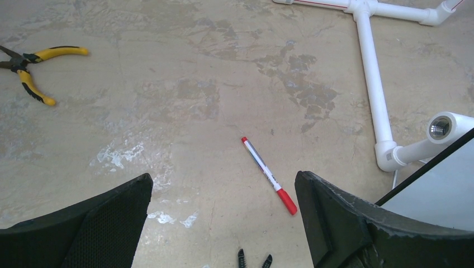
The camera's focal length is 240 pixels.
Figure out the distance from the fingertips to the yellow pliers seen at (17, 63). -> about 448 mm
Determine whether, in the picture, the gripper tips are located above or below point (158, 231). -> above
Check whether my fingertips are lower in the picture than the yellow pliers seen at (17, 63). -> yes
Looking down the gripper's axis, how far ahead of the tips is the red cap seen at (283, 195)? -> about 94 mm
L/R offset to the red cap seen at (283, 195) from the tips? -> 73 mm to the right
